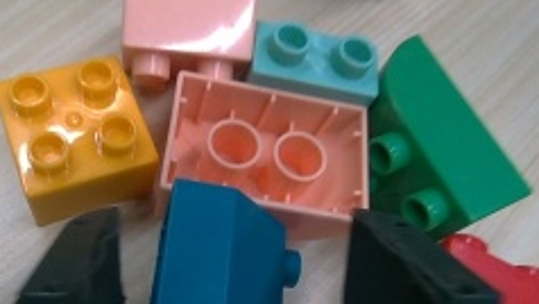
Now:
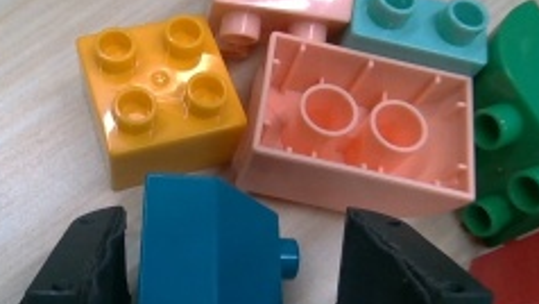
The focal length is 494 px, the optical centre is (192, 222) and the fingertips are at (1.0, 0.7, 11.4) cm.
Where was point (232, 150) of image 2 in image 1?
[149, 185]
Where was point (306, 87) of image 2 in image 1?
[214, 123]
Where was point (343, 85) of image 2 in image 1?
[249, 118]
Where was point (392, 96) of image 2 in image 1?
[297, 127]
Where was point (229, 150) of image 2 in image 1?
[146, 185]
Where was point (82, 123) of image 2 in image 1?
[6, 162]
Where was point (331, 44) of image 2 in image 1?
[236, 81]
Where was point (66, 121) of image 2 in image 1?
out of view
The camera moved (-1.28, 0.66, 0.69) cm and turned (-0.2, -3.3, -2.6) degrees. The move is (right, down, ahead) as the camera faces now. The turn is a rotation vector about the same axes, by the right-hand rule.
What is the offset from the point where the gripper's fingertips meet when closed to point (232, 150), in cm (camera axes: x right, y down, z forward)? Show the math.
In image 1: (149, 185)
Lens distortion: small
Corrected for the turn = (149, 185) rotated by (0.2, 3.3, 2.6) degrees = (179, 182)
Parallax in x = 179 - 232 = -53 px
Pixels from centre = 179 - 192 = -13 px
Depth = (focal length · move right - pixels from centre · move ahead) / parallax = (494 · (-1.28) - (-13) · 0.69) / (-53) = (-632.32 - (-8.97)) / (-53) = -623.35 / (-53) = 11.8 cm
Right of the camera = (x - centre x) · depth / focal length = (232 - 192) · 11.8 / 494 = 1.0 cm
Down from the camera = (y - centre y) · depth / focal length = (150 - 222) · 11.8 / 494 = -1.7 cm
From the fingertips = (right, down, depth) - fingertips = (1.0, -1.7, 11.8) - (1.0, 0.7, 11.4) = (0.0, -2.4, 0.4) cm
Would closing now pinch that exact spot? no
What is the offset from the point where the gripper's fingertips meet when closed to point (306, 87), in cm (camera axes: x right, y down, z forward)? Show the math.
In image 1: (214, 123)
Lens distortion: small
Corrected for the turn = (214, 123) rotated by (0.2, 3.3, 2.6) degrees = (247, 123)
Parallax in x = 247 - 306 = -59 px
Pixels from centre = 247 - 192 = 55 px
Depth = (focal length · move right - pixels from centre · move ahead) / parallax = (494 · (-1.28) - 55 · 0.69) / (-59) = (-632.32 - 37.95) / (-59) = -670.27 / (-59) = 11.4 cm
Right of the camera = (x - centre x) · depth / focal length = (306 - 192) · 11.4 / 494 = 2.6 cm
Down from the camera = (y - centre y) · depth / focal length = (87 - 222) · 11.4 / 494 = -3.1 cm
From the fingertips = (right, down, depth) - fingertips = (2.6, -3.1, 11.4) - (1.0, 0.7, 11.4) = (1.6, -3.8, 0.0) cm
Would closing now pinch that exact spot? no
